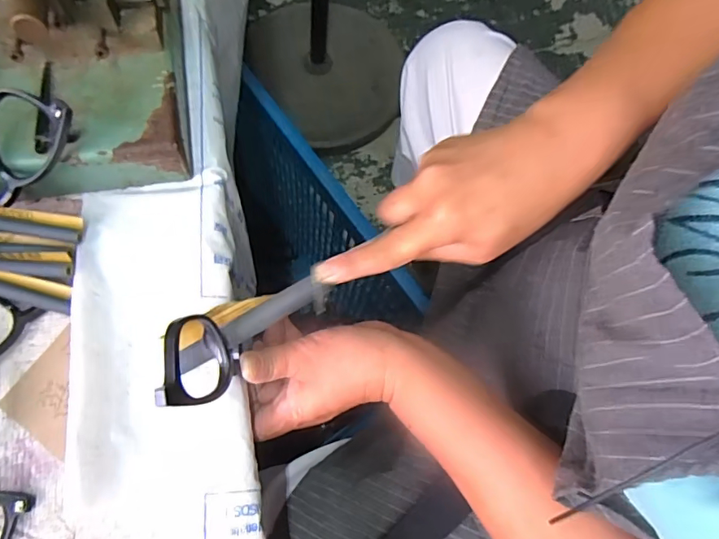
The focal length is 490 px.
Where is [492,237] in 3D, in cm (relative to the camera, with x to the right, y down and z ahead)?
(7.1, -1.6, 27.6)

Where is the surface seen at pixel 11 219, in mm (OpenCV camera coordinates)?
(-217, -32, 288)

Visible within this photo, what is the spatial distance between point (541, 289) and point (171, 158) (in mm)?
280

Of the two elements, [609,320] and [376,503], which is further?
[376,503]

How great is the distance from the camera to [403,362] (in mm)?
299

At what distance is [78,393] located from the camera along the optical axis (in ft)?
0.872

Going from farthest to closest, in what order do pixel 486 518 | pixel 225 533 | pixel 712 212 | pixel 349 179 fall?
1. pixel 349 179
2. pixel 486 518
3. pixel 225 533
4. pixel 712 212

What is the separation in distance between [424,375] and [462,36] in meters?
0.436

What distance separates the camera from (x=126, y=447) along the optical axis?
0.265 m

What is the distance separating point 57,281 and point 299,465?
280 mm

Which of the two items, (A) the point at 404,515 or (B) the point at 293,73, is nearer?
(A) the point at 404,515

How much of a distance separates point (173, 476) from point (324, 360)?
0.112m

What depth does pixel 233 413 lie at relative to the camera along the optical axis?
0.290m

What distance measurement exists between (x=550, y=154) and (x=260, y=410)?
0.229 m

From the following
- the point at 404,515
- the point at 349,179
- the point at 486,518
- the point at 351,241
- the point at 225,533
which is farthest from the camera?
the point at 349,179

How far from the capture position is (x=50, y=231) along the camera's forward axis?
0.293 m

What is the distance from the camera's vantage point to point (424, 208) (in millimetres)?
273

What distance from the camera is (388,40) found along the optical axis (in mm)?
1340

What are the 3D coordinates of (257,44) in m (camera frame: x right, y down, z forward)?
(-0.263, -0.566, 1.269)

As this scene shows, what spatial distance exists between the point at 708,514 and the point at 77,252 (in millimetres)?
334

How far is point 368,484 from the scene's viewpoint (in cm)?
40.9

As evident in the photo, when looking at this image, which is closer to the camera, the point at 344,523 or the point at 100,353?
the point at 100,353

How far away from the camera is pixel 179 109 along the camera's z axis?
32.7 cm
